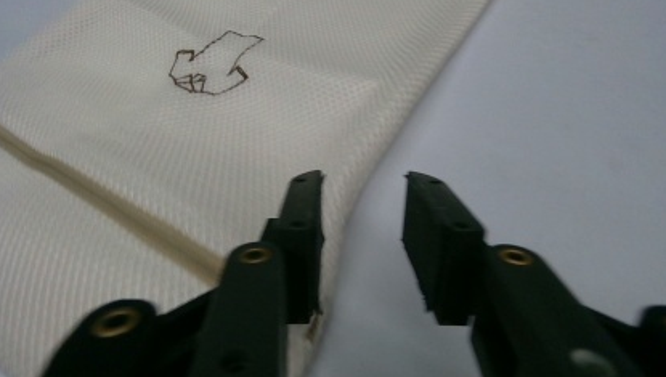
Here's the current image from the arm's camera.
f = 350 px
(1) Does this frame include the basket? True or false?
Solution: False.
(2) Where in the image can you see a drawing?
Solution: (214, 63)
